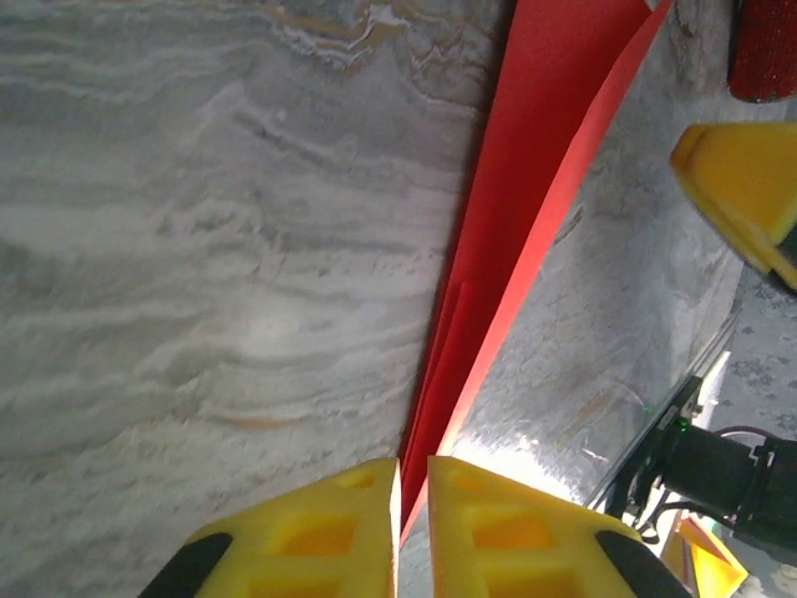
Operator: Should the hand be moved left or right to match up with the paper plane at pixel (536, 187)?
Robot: Right, judging by the image.
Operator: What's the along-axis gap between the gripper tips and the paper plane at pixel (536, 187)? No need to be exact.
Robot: About 7 cm along the axis.
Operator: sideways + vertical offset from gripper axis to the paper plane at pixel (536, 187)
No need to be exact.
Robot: The gripper should go 4 cm right and 4 cm up.
